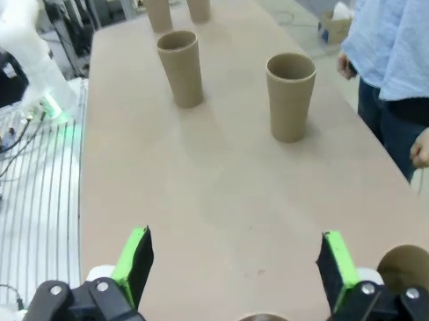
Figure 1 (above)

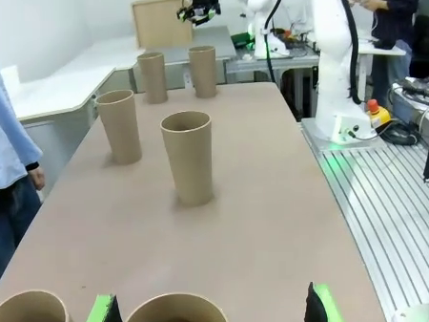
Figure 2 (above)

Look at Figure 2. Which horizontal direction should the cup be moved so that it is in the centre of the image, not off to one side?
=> Right
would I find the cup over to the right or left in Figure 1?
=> Right
